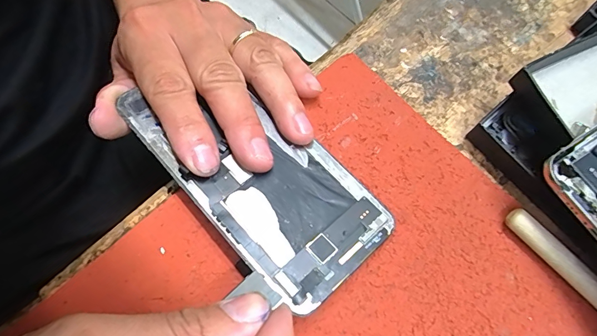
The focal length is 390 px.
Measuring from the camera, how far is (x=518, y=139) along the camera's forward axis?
19.8cm

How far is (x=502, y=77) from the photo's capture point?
220mm

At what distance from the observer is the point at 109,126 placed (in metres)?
0.185

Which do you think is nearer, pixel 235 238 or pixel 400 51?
pixel 235 238

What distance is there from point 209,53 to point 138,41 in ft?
0.119

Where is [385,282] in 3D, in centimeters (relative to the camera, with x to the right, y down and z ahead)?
(4.1, 5.3, 18.2)

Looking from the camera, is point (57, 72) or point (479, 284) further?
point (57, 72)

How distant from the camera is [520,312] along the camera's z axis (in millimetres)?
177

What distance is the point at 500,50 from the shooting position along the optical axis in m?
0.226

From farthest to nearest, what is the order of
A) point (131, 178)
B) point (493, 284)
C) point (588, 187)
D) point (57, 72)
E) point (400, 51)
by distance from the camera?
1. point (131, 178)
2. point (57, 72)
3. point (400, 51)
4. point (493, 284)
5. point (588, 187)

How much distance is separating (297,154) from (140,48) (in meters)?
0.093

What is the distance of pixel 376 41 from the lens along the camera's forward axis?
227 millimetres

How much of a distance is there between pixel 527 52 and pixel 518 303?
140 mm

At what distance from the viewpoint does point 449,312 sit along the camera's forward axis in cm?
17.7

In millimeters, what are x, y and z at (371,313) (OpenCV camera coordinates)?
(33, 66, 177)

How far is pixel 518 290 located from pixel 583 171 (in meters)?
0.061

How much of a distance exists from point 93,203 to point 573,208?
0.371 m

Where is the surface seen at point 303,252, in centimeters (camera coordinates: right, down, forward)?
(0.2, 3.7, 17.1)

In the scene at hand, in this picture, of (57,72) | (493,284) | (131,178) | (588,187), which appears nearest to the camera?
(588,187)

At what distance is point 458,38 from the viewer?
228 millimetres

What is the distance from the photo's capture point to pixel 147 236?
7.31 inches

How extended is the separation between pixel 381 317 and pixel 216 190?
9.4 centimetres

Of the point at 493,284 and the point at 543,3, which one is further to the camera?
the point at 543,3
